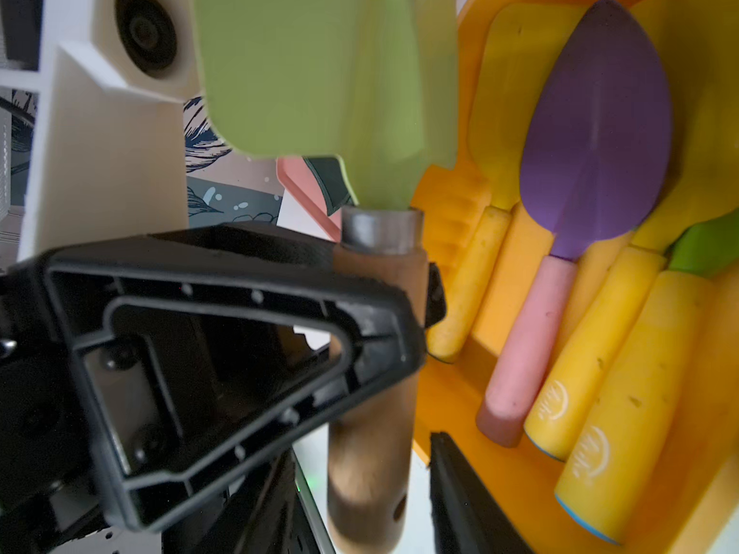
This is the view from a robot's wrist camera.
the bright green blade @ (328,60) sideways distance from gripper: 0.6 cm to the left.
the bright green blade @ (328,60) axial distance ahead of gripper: 0.8 cm.
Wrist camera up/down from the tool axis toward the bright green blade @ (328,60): Up.
